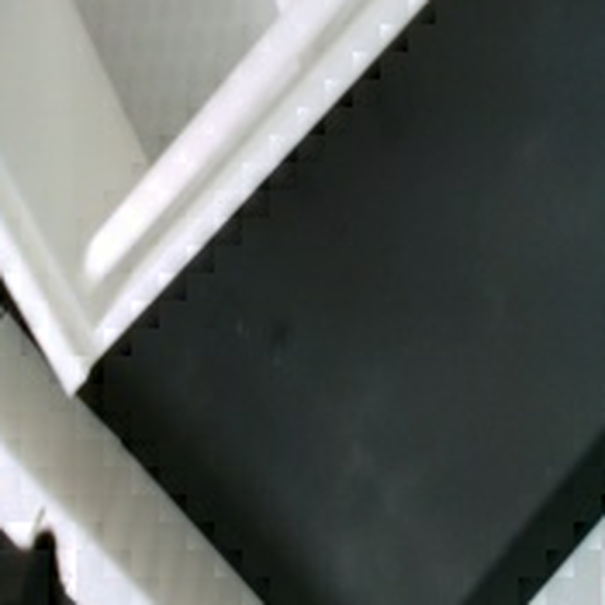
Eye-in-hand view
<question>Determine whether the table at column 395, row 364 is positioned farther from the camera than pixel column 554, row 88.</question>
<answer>yep</answer>
